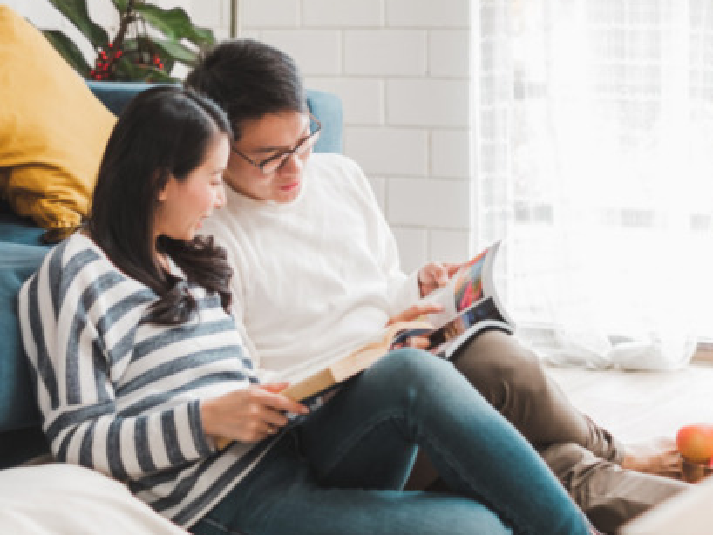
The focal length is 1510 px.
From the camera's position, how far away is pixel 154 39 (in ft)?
12.8

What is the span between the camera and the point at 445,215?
13.9 feet

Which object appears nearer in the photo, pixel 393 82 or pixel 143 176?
pixel 143 176

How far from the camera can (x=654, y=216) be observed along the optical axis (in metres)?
3.92

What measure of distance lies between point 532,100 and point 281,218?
1.76m

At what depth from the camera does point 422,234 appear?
14.0 ft

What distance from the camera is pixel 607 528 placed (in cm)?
246

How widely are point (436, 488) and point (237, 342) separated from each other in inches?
15.9

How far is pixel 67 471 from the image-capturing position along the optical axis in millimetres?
2034

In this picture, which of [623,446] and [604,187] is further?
[604,187]

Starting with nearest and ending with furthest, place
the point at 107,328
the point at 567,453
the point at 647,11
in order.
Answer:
the point at 107,328 → the point at 567,453 → the point at 647,11

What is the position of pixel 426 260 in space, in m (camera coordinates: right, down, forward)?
(0.20, -0.02, 4.26)

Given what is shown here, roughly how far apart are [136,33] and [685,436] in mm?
1868

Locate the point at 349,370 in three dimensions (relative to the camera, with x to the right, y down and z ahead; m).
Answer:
(-0.01, 0.14, 2.00)

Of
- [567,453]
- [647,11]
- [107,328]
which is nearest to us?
[107,328]

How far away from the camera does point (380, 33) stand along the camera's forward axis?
428cm

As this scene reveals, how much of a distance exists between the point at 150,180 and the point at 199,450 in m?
0.39

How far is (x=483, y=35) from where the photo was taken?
162 inches

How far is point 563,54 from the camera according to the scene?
398cm

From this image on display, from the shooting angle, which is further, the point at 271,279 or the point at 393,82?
the point at 393,82

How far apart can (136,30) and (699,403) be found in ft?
5.68

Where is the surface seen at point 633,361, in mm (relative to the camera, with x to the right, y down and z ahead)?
(732, 248, 3965)

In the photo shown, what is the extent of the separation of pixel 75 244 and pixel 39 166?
0.96 meters
